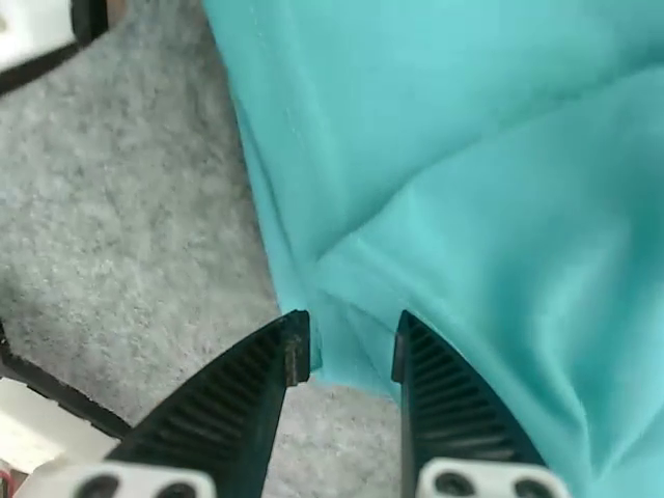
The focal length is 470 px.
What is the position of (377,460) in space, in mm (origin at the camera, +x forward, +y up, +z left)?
(185, -83, -14)

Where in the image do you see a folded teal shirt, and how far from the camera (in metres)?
[467,208], 0.114 metres

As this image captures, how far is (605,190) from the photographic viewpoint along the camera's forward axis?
11.1 cm

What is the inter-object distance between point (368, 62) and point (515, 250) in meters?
0.06

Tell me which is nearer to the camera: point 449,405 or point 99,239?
point 449,405

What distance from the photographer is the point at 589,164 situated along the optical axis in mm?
109

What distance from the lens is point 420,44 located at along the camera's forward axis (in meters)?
0.10

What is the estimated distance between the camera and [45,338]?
0.18 metres

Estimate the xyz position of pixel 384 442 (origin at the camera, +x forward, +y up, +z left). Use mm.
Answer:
(178, -73, -16)

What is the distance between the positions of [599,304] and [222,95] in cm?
11.0

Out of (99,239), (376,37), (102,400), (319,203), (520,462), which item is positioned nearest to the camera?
(520,462)

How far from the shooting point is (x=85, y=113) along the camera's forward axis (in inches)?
4.71

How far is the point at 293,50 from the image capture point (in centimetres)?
10.4

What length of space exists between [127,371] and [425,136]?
0.471 feet

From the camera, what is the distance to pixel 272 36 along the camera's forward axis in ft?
0.34

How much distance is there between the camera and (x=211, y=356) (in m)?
0.17

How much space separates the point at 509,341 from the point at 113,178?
0.12m

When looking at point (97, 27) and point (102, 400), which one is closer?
point (97, 27)
